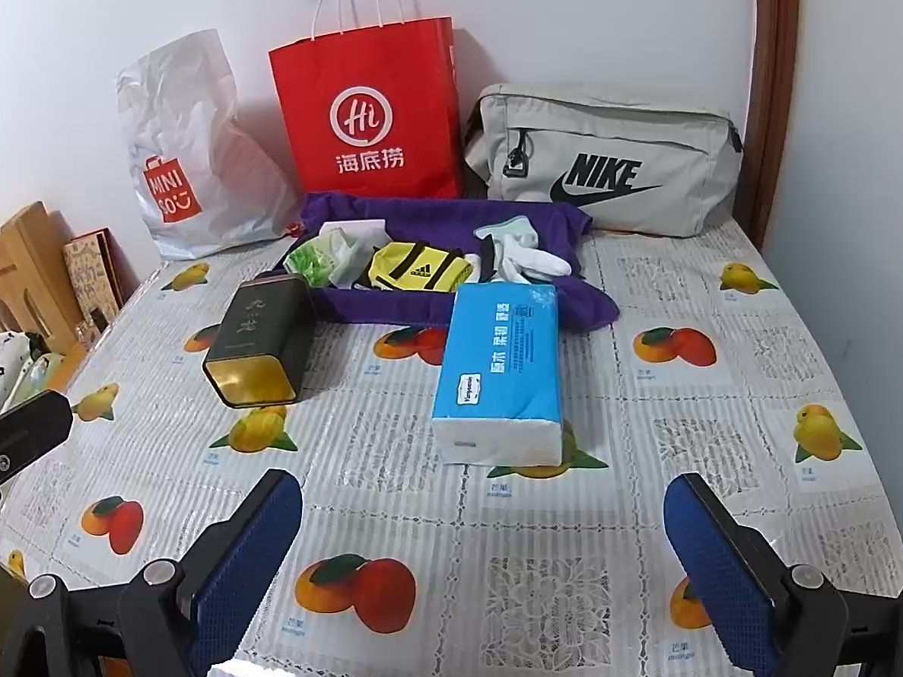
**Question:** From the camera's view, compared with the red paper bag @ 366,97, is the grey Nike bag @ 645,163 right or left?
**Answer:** Right

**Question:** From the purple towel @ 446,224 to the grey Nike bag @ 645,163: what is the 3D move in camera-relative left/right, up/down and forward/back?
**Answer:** Right 252 mm, up 70 mm, back 71 mm

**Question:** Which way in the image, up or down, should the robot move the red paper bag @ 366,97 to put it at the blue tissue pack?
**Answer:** Down

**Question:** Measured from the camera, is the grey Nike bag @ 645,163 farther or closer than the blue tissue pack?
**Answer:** Farther

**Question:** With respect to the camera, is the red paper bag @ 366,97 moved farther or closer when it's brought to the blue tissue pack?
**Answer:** Closer

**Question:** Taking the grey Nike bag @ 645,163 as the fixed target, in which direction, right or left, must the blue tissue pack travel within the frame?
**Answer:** Right

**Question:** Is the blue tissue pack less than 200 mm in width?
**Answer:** Yes

